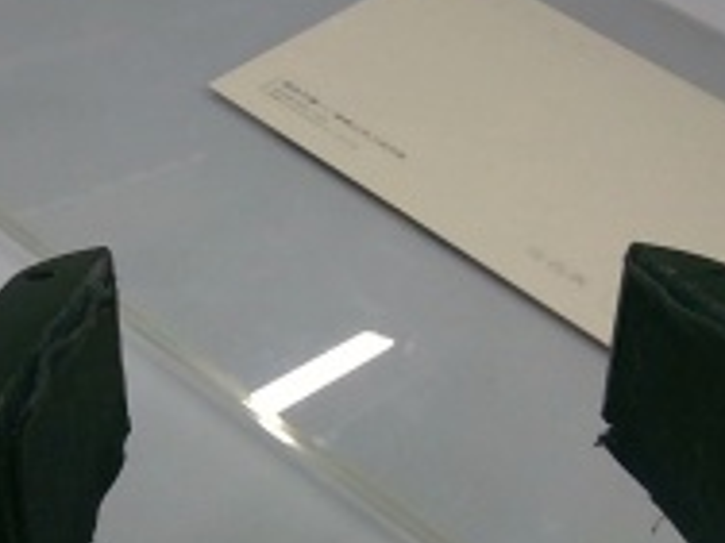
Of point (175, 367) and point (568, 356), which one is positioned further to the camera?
point (568, 356)

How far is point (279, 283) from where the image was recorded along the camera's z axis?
0.184 meters

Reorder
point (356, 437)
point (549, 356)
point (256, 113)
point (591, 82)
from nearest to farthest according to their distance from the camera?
point (356, 437) < point (549, 356) < point (256, 113) < point (591, 82)

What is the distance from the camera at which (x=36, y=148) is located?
0.638 ft

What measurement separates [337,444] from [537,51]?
6.93 inches

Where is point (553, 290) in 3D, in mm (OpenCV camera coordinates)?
(45, 5, 204)

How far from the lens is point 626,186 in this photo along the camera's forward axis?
0.243m

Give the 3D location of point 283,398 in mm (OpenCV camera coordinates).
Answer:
(-16, 25, 163)

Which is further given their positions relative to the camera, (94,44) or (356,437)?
(94,44)

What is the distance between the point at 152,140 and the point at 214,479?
0.095 meters

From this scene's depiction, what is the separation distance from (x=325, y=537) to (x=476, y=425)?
0.139 feet

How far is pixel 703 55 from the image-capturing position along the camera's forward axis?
0.315 m

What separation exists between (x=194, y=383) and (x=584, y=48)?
199 mm

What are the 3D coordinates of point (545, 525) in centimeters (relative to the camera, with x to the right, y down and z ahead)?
(3.5, 4.8, 15.8)

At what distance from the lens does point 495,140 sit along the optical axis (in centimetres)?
24.3

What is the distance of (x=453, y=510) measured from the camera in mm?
155

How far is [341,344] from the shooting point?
0.579 feet

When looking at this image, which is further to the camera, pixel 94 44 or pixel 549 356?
pixel 94 44

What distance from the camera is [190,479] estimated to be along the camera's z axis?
0.145 metres

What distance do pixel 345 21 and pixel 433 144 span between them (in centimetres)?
6.2

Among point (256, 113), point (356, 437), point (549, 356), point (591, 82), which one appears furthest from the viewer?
point (591, 82)

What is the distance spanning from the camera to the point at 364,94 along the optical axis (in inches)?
9.57
